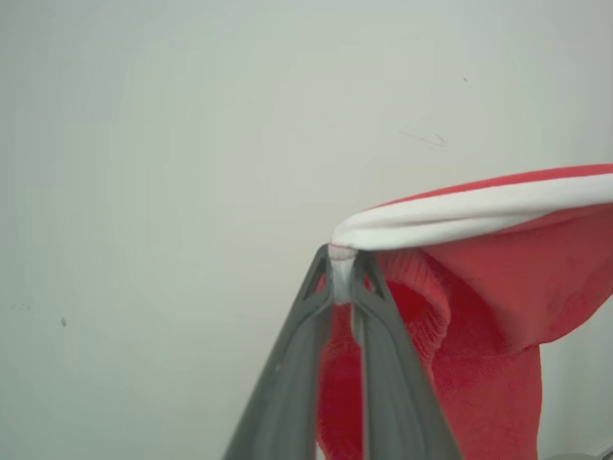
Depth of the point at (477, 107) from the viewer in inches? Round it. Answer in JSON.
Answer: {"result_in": 17}
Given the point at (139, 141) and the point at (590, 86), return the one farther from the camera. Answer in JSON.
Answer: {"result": "point at (590, 86)"}
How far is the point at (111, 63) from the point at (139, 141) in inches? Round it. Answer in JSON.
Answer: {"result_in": 3}
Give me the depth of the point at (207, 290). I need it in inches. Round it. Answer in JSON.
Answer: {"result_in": 13}
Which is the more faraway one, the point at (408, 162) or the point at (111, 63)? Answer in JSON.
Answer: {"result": "point at (408, 162)"}
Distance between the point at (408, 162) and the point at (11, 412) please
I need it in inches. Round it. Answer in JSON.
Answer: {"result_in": 19}
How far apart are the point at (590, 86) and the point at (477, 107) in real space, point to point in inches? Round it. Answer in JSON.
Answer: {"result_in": 12}
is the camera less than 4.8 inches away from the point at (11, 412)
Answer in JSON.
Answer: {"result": false}
